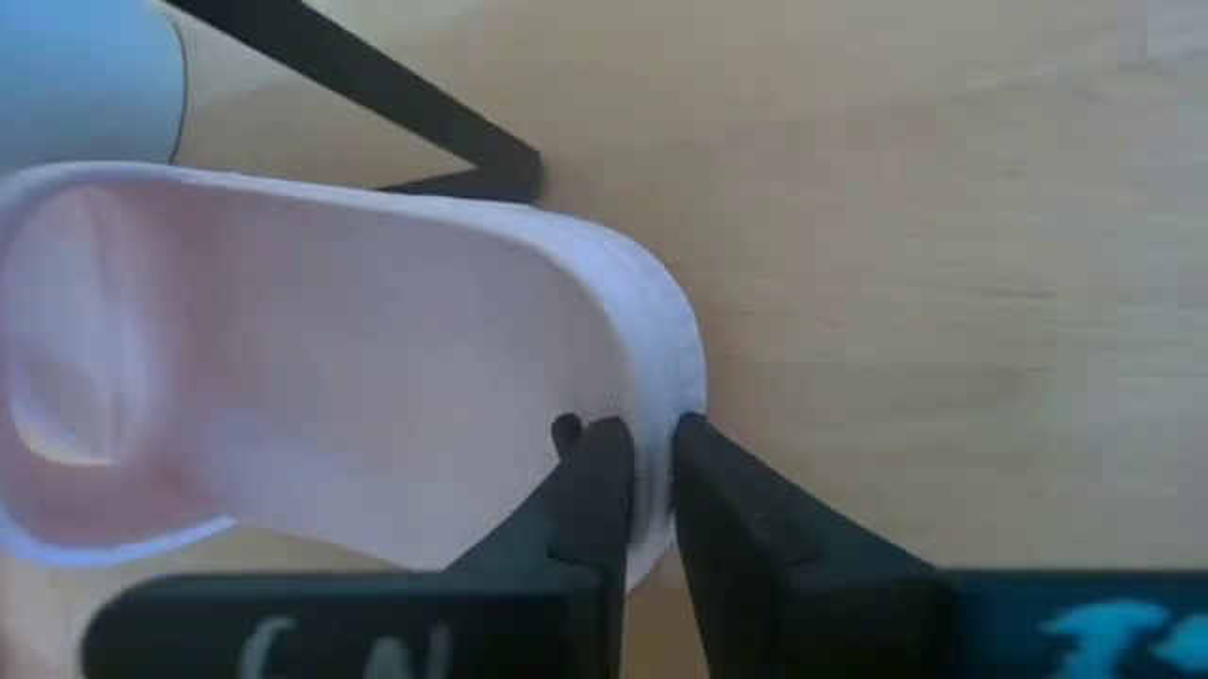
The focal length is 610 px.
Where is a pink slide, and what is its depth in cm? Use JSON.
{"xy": [304, 351], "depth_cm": 14.3}
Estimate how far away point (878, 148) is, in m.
0.113
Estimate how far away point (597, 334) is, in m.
0.113
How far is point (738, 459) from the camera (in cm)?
8.2
